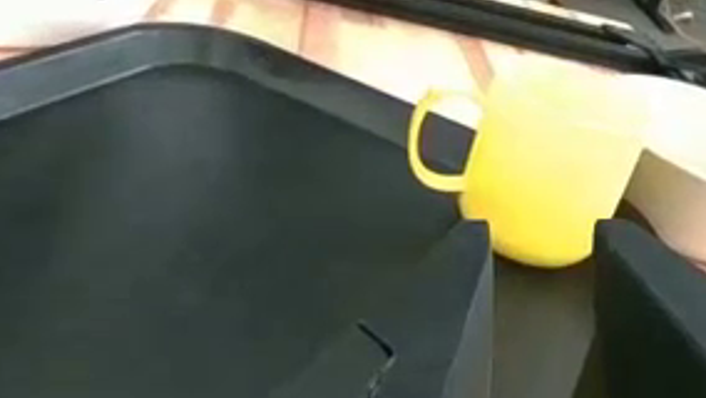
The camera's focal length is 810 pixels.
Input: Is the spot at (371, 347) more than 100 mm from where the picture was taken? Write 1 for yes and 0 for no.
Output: 0
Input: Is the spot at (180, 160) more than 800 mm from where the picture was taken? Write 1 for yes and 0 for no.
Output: 0
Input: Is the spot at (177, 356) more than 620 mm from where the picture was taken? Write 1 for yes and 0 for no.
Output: 0
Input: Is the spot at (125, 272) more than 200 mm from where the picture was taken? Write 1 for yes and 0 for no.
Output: 1
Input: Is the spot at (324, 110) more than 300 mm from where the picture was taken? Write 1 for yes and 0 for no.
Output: 1
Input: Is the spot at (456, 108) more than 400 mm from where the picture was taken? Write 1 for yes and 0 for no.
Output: 1
